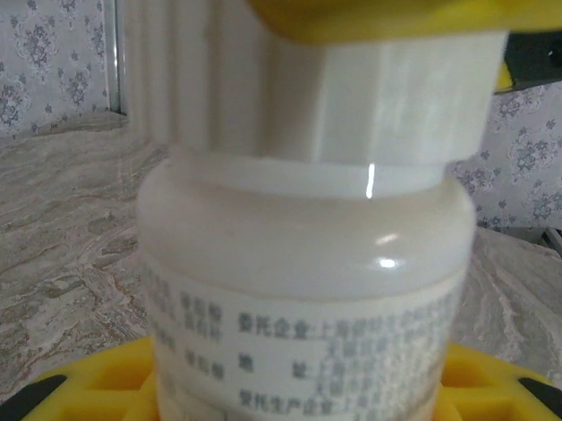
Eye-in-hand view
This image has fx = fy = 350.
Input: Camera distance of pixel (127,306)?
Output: 10.4 in.
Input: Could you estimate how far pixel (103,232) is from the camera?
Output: 12.8 in.
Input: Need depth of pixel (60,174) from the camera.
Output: 15.4 in.
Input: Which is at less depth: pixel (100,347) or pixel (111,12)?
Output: Pixel (100,347).
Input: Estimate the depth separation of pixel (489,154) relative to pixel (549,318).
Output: 6.3 in.
